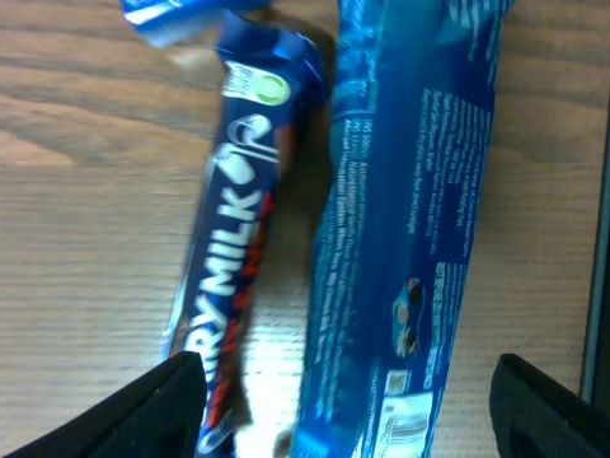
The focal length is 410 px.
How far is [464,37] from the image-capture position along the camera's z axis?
10.6 centimetres

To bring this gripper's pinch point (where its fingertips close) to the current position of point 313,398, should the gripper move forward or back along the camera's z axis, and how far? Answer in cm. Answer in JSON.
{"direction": "forward", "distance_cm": 2.1}

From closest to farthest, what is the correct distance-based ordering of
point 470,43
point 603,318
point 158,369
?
1. point 158,369
2. point 470,43
3. point 603,318

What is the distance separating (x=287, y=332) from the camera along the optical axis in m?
0.152

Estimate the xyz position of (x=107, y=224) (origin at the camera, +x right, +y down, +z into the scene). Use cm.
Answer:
(-7.0, -0.2, 15.4)

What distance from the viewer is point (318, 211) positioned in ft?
0.486

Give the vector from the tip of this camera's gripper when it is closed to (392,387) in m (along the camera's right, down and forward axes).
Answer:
(0.014, 0.008, 0.012)

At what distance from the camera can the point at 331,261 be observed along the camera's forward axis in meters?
0.114

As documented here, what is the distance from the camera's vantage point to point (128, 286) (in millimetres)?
155

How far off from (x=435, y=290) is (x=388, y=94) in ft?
0.177

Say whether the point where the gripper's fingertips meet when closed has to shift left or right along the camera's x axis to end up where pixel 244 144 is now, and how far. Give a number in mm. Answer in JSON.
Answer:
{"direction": "left", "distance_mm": 25}

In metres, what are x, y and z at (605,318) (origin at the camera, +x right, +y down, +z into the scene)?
(0.107, 0.032, 0.136)

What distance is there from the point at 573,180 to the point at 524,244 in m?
0.029

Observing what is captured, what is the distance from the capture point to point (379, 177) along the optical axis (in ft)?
0.349

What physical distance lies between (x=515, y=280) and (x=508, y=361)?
69 millimetres

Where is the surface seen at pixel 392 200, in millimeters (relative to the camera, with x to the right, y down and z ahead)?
(23, -7, 105)

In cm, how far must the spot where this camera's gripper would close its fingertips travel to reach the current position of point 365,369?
1.4

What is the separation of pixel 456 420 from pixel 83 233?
0.153 m

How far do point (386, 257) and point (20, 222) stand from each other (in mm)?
133

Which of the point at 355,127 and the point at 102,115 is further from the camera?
the point at 102,115

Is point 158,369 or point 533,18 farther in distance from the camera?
point 533,18

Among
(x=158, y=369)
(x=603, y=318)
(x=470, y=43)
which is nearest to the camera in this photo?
(x=158, y=369)

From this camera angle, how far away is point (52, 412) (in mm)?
161

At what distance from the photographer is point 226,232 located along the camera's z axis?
121mm

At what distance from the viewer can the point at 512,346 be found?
0.146 metres

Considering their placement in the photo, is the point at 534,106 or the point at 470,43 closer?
the point at 470,43

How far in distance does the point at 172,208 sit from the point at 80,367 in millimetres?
68
